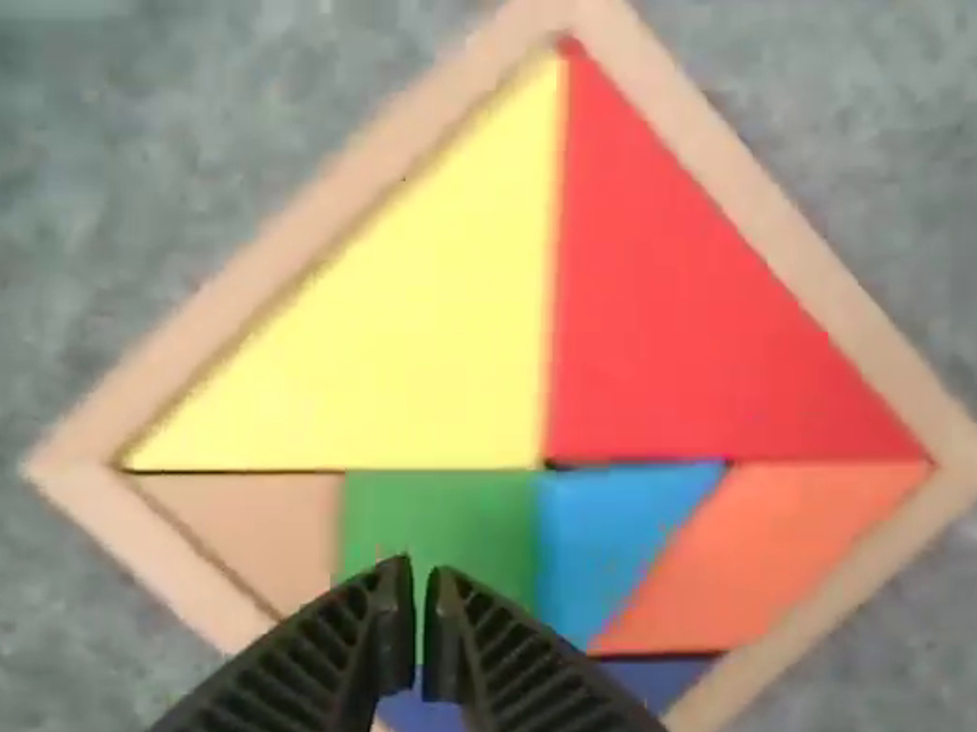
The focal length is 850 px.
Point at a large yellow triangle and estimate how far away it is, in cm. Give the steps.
Pixel: (400, 359)
Opposite edges: (335, 255), (536, 462)
Size in the image = √((536 − 335)² + (462 − 255)²) = 289 px
True size ≈ 5.3 cm
Depth = focal length × true size ÷ size in the image = 850 × 5.3 ÷ 289 = 15.6 cm
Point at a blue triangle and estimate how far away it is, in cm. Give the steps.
Pixel: (606, 519)
Opposite edges: (542, 474), (653, 559)
Size in the image = √((653 − 542)² + (559 − 474)²) = 140 px
True size ≈ 2.8 cm
Depth = focal length × true size ÷ size in the image = 850 × 2.8 ÷ 140 = 17.0 cm
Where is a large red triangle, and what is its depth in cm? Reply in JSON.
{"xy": [689, 357], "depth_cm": 16.1}
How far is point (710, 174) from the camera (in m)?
0.155
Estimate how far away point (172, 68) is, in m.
0.150
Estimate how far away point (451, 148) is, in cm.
15.2
